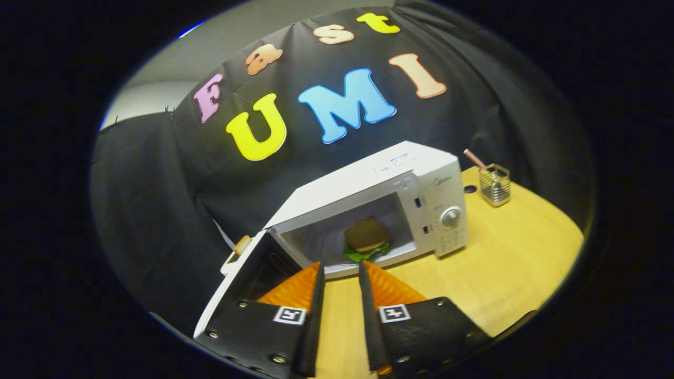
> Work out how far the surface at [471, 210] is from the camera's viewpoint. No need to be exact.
42 centimeters
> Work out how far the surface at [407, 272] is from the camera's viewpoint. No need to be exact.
35 centimeters
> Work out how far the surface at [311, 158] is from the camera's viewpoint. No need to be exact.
70 centimeters
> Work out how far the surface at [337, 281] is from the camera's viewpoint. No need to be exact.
41 centimeters
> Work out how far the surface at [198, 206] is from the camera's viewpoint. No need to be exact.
71 centimeters
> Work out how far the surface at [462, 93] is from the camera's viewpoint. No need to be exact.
49 centimeters
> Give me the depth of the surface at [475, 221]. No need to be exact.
37 centimeters
